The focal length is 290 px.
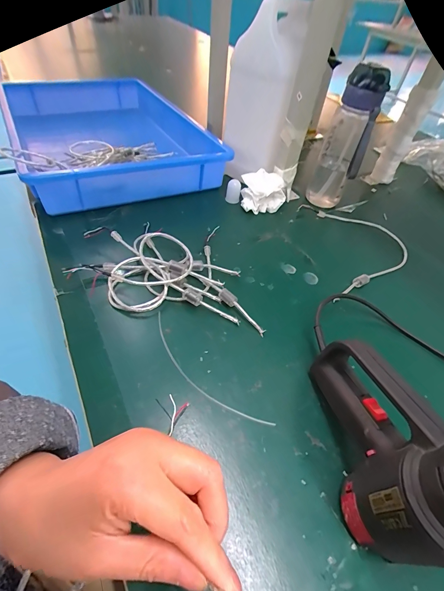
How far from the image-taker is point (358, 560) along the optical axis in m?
0.248

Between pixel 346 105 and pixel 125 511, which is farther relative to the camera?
pixel 346 105

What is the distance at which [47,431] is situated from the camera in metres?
0.201

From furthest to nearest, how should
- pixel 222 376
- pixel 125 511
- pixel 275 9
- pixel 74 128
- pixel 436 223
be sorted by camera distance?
1. pixel 74 128
2. pixel 436 223
3. pixel 275 9
4. pixel 222 376
5. pixel 125 511

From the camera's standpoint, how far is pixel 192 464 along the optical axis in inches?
6.04

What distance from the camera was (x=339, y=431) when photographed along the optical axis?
315 millimetres

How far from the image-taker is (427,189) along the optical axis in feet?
2.354

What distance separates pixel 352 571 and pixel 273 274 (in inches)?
13.84

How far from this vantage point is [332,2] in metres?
0.405

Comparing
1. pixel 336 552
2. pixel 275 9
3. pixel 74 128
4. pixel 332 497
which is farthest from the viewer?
pixel 74 128

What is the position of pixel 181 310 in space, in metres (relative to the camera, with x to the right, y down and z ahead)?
(-0.056, 0.020, 0.397)

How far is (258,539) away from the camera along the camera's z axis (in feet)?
0.815

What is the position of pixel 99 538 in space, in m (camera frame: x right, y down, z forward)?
(-0.059, 0.116, 0.137)

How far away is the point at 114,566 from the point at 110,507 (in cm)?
3.0

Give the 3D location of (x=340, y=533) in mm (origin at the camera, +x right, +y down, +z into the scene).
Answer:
(106, 214, 258)

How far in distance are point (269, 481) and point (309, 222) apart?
1.532 ft

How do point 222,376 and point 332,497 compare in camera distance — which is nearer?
point 332,497

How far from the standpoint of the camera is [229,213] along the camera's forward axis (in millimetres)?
573

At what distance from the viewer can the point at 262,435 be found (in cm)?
30.5

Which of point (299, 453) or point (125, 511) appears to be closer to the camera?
point (125, 511)

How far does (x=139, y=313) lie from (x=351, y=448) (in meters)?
0.294

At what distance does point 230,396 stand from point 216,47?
2.338 feet

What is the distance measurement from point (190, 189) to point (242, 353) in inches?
14.29
